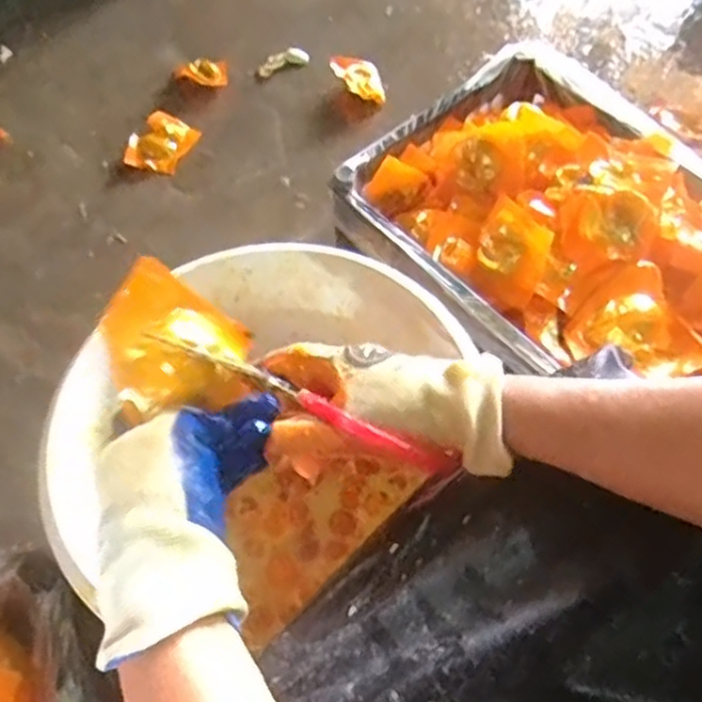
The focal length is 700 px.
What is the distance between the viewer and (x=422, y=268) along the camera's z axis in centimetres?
68.4

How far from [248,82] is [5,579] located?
920 mm

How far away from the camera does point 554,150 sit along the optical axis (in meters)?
0.722

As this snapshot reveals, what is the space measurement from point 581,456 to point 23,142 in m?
1.079

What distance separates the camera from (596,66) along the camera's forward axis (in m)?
1.201

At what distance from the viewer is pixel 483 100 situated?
0.817 meters

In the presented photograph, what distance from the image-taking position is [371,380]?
1.243 ft

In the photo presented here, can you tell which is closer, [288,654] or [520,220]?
[288,654]

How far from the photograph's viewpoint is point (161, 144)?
1.085m

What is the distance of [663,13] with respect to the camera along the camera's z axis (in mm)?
1262

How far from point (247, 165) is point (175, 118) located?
0.483 ft

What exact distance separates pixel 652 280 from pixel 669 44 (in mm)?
705

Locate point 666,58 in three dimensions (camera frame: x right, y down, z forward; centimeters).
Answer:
(52.5, -48.6, 116.4)

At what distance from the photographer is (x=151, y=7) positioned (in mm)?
1296

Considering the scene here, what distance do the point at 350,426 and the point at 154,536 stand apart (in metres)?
0.114

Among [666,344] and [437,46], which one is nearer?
[666,344]

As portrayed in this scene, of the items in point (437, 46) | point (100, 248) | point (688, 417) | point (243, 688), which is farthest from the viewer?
point (437, 46)

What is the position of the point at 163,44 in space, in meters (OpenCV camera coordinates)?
(-0.337, -0.550, 1.255)

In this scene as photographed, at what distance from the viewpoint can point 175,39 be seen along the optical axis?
1258 millimetres

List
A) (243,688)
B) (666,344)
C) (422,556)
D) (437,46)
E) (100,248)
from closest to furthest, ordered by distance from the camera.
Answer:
(243,688) → (422,556) → (666,344) → (100,248) → (437,46)

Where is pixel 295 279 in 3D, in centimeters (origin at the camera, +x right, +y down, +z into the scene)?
(-4.7, -6.0, 58.6)

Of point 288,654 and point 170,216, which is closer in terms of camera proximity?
point 288,654

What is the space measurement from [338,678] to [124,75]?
1.164 m
